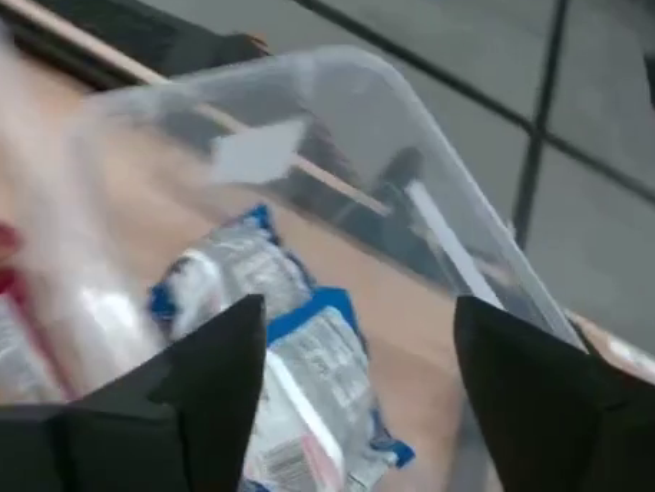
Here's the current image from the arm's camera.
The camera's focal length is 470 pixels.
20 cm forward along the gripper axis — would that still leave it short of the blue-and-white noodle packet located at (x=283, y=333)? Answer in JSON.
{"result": false}
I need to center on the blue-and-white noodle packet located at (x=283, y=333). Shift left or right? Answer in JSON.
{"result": "left"}
